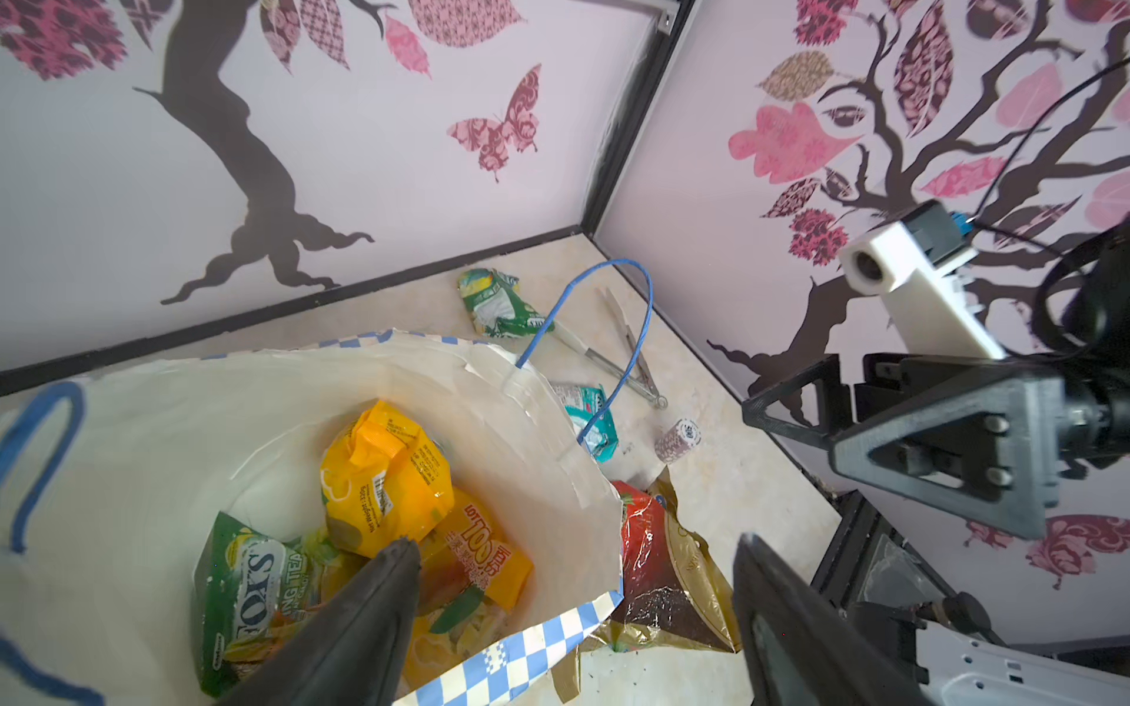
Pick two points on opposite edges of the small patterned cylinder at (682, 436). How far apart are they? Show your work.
Real span ≈ 7.9 cm
Edges: (657, 457), (697, 425)
Span in the image = √((697 - 657)² + (457 - 425)²) = 51 px
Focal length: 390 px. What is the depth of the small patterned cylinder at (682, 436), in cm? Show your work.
Distance from the camera = focal length · real span / span in the image = 390 · 7.9 / 51 = 60.4 cm
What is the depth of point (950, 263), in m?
0.214
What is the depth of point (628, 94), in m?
0.779
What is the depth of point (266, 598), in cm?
34.2
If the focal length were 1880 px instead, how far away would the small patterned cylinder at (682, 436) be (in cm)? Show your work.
Distance from the camera = focal length · real span / span in the image = 1880 · 7.9 / 51 = 291.2 cm
